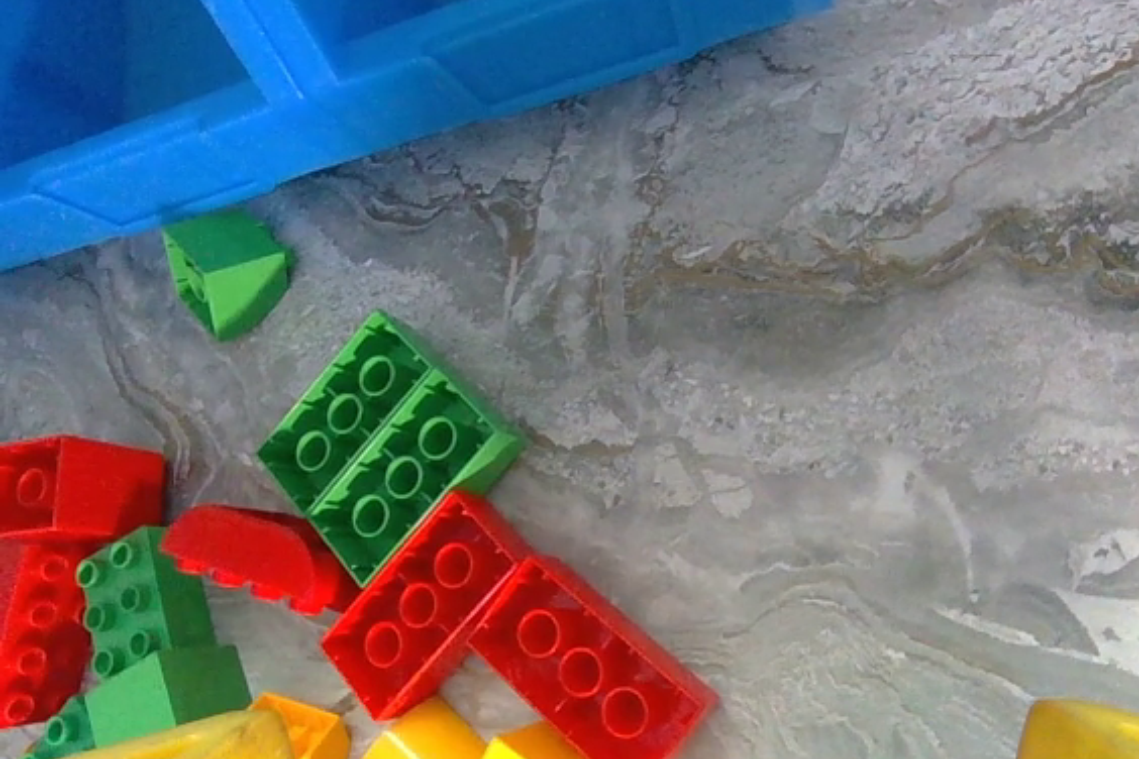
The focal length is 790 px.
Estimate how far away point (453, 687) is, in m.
0.245
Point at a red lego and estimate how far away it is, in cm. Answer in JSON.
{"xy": [396, 642], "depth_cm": 23.3}
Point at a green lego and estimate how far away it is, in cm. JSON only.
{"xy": [231, 269], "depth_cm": 27.2}
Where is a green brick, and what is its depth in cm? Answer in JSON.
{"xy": [176, 687], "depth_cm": 24.4}
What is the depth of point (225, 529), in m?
0.243
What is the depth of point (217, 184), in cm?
27.0
